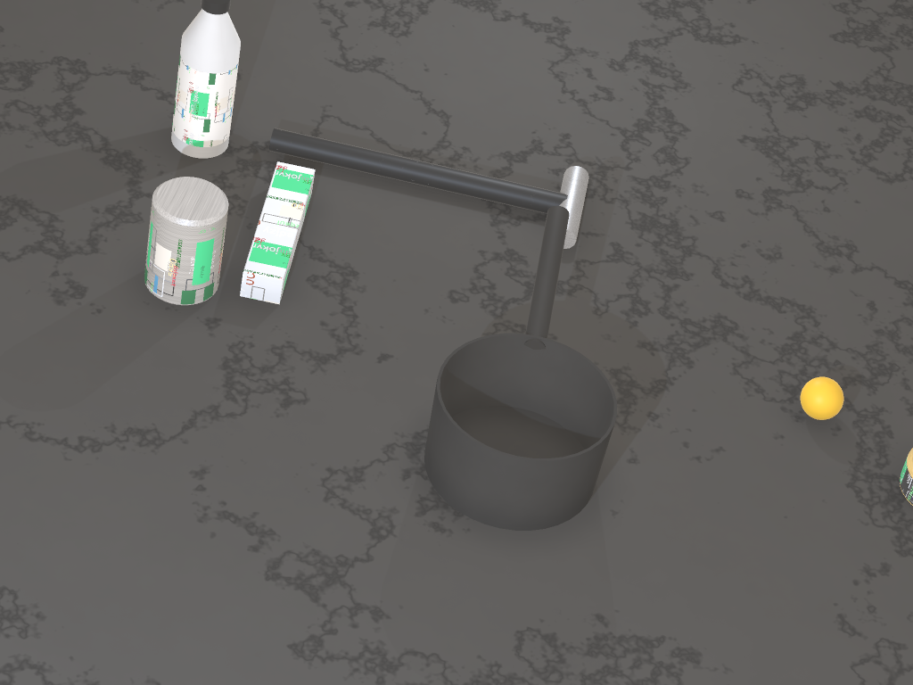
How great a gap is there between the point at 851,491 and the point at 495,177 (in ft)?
1.72

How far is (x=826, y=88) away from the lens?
3014 mm

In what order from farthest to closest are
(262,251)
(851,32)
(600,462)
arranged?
(851,32) > (262,251) > (600,462)

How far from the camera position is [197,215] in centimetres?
250.1

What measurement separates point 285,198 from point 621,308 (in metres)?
0.36

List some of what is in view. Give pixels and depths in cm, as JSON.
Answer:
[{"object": "ball", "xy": [821, 398], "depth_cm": 256.1}, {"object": "box", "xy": [277, 233], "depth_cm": 261.9}]

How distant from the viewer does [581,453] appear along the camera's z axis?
236.3cm

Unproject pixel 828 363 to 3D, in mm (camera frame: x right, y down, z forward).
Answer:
(380, 21, 2656)

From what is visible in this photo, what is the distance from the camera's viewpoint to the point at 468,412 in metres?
2.51

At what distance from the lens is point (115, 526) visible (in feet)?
7.67

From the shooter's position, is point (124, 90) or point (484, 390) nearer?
point (484, 390)

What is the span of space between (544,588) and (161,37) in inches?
34.22

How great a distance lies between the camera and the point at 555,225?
2.56 meters

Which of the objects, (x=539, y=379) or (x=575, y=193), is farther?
(x=575, y=193)

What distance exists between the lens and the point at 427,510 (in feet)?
7.92

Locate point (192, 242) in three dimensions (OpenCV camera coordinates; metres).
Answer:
(-0.255, -0.097, 2.507)

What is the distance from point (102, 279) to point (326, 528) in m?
0.39

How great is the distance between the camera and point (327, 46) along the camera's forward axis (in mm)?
2922
